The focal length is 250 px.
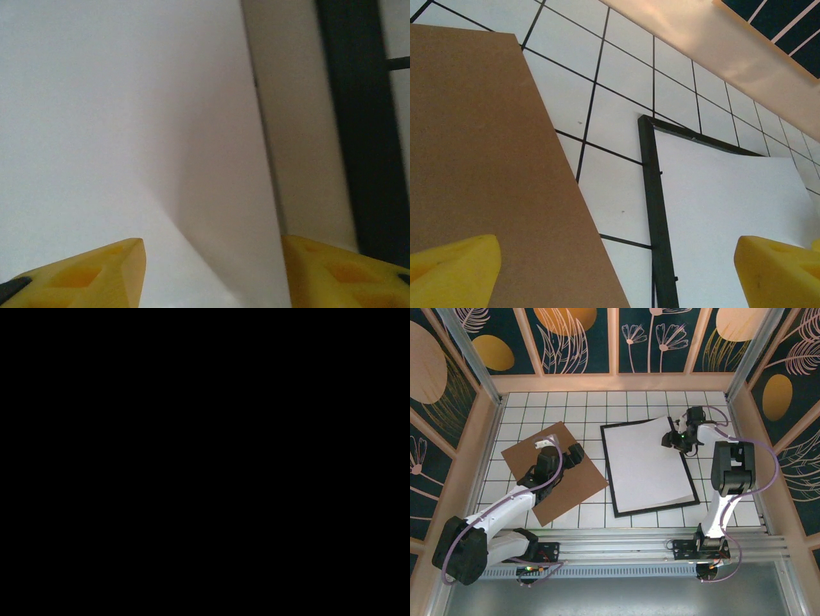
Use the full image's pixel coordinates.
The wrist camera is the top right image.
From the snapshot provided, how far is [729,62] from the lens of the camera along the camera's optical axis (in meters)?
0.53

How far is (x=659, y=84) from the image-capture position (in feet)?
1.39

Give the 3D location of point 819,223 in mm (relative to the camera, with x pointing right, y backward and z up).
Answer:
(411, -501, -134)

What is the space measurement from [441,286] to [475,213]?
0.505 ft

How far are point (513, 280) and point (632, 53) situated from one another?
366mm

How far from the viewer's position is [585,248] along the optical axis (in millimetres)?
236

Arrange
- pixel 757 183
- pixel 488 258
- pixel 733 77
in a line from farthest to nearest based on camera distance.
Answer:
pixel 733 77 > pixel 757 183 > pixel 488 258

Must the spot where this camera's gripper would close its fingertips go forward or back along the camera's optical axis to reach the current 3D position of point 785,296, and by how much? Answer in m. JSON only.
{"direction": "back", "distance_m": 0.025}

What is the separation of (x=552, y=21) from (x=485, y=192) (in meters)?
0.26

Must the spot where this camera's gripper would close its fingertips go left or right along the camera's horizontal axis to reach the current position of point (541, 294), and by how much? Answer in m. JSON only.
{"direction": "left", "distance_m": 0.060}

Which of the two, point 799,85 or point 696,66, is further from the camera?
point 799,85

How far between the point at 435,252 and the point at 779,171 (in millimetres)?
586

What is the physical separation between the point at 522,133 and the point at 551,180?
0.06 metres

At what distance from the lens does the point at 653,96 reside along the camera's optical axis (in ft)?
1.31

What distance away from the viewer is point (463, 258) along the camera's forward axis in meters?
0.07

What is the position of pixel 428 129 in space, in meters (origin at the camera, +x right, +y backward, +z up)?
(-0.157, -0.212, 0.022)

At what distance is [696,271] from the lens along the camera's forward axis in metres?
0.29

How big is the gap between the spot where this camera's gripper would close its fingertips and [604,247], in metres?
0.16

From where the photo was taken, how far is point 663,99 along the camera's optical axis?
0.41m

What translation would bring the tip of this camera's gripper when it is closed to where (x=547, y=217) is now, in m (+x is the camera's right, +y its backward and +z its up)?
(-0.062, -0.137, -0.023)

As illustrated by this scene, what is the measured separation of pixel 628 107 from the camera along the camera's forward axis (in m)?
0.36

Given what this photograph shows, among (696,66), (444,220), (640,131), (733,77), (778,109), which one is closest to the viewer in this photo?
(444,220)

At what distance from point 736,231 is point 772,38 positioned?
37.7cm

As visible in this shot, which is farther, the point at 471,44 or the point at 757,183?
the point at 757,183

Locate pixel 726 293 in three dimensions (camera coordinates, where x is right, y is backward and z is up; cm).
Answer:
(13.5, -29.9, -16.4)

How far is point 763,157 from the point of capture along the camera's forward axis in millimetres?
499

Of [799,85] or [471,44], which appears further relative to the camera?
[799,85]
